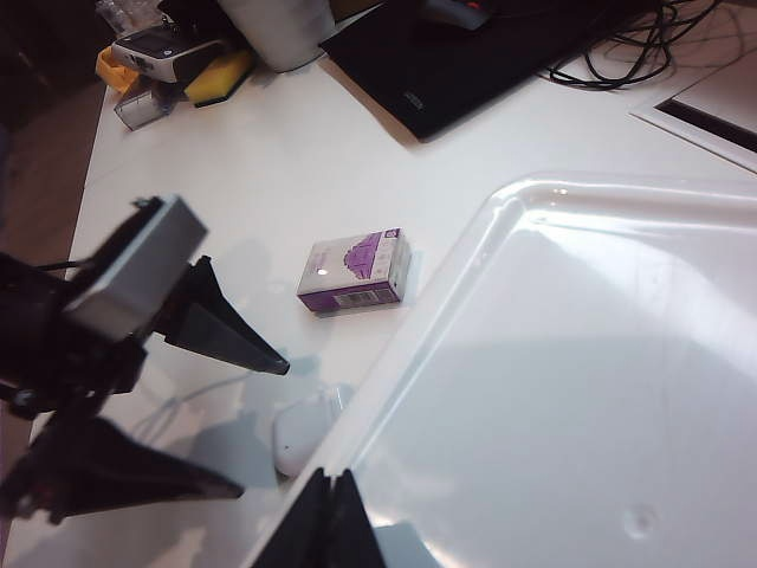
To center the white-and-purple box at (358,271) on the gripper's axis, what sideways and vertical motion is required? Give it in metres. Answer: Left by 0.015 meters and down by 0.110 meters
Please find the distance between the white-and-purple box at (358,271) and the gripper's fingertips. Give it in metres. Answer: Roughly 0.287 meters
